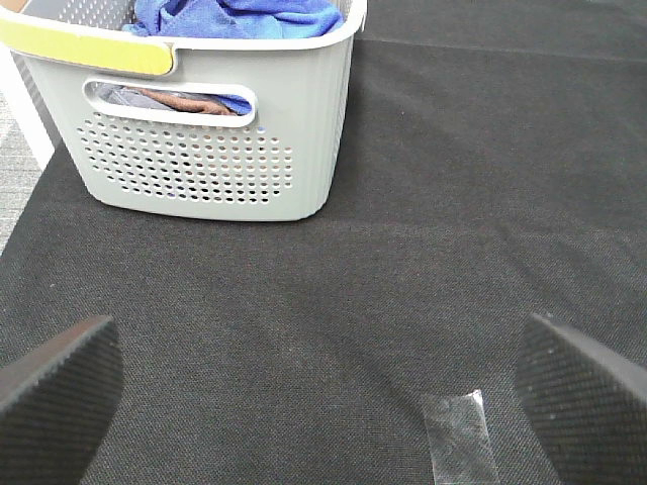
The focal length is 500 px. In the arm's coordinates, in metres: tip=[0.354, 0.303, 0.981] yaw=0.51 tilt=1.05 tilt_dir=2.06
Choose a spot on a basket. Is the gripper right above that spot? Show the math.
Basket: at (203, 163)
Going straight down, the gripper lands: below the picture
Error right in the picture ~ -0.084 m
Error up in the picture ~ 0.239 m
Picture right, in the arm's axes = (cos(yaw), sin(yaw)) = (cos(0.51), sin(0.51)) = (0.873, 0.488)
Picture up, in the arm's axes = (-sin(yaw), cos(yaw)) = (-0.488, 0.873)
Move = error right * picture right + error up * picture up = -0.084 * (0.873, 0.488) + 0.239 * (-0.488, 0.873) = (-0.190, 0.168) m
Goal = tip + move = (0.354, 0.303) + (-0.190, 0.168) = (0.164, 0.471) m
Distance to move = sqrt((-0.190)**2 + 0.168**2) = 0.254 m
Lined up (within 0.02 m)? 0.254 >= 0.02, so no
